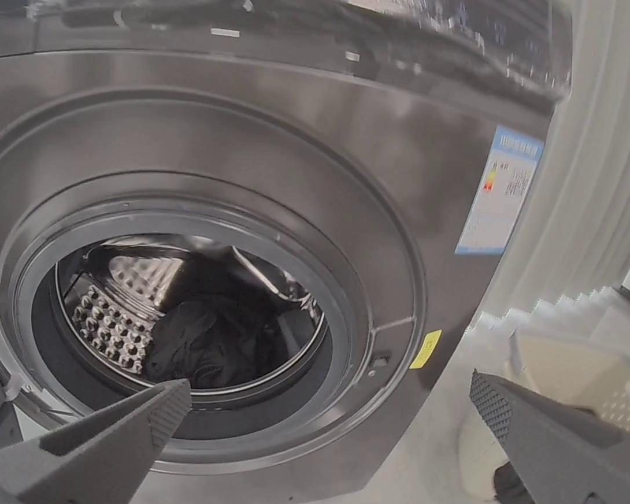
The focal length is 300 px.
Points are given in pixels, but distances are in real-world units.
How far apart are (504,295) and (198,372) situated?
1113 mm

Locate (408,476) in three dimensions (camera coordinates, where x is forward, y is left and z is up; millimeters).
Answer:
(581, -208, -519)

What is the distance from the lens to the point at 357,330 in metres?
0.274

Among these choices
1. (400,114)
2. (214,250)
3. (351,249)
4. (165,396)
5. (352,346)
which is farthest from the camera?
(214,250)

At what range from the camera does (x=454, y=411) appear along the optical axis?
74.8 centimetres

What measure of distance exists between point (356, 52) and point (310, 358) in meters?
0.326

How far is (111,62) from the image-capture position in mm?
122

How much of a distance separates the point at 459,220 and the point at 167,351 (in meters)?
0.490

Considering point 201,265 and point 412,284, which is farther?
point 201,265

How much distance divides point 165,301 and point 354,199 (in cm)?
49.1

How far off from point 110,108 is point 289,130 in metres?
0.105

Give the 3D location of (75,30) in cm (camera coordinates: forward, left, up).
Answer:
(10.6, 12.6, 11.2)

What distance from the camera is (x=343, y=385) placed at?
312mm

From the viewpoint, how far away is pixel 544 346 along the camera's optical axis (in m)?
0.570

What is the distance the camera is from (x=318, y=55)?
0.467 feet

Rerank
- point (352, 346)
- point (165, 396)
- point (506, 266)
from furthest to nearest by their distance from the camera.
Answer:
point (506, 266), point (352, 346), point (165, 396)

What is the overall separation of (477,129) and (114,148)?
241 mm

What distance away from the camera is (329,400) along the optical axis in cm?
32.2

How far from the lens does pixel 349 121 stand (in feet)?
0.550

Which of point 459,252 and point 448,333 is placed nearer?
point 459,252

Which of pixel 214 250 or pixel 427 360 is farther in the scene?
pixel 214 250

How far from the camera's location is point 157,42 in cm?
12.1

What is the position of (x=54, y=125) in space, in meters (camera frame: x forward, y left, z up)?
(0.133, 0.155, 0.072)
